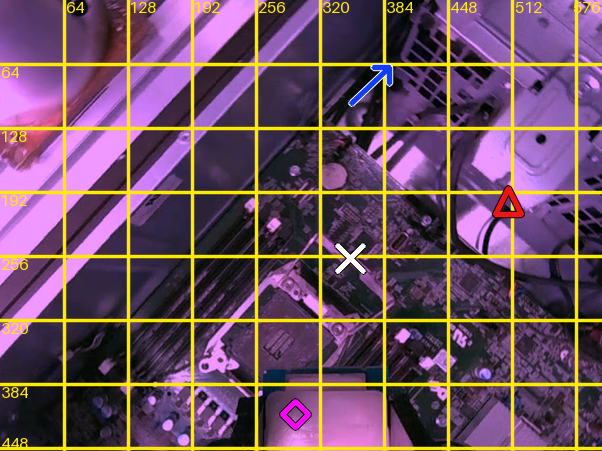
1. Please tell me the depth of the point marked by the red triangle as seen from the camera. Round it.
9 inches
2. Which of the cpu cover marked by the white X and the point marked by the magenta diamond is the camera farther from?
the cpu cover marked by the white X
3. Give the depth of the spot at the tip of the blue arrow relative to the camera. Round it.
13 inches
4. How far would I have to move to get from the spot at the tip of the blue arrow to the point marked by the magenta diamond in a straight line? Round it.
10 inches
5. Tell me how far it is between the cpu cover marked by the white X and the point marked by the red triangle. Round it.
4 inches
